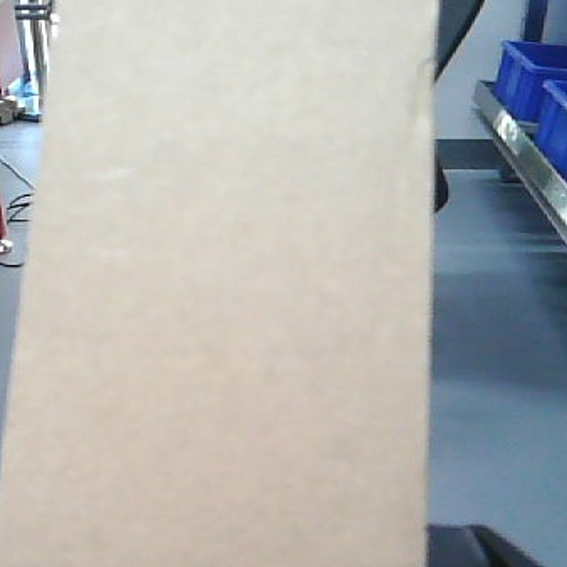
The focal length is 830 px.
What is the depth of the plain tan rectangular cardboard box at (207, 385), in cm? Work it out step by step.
True span ≈ 4.4 cm
Edges: (10, 381), (427, 390)
Span in the image = √((427 − 10)² + (390 − 381)²) = 417 px
Distance = focal length × true span ÷ span in the image = 830 × 4.4 ÷ 417 = 8.8 cm
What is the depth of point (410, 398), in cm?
8.5
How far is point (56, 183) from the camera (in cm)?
9.0
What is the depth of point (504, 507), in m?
1.584
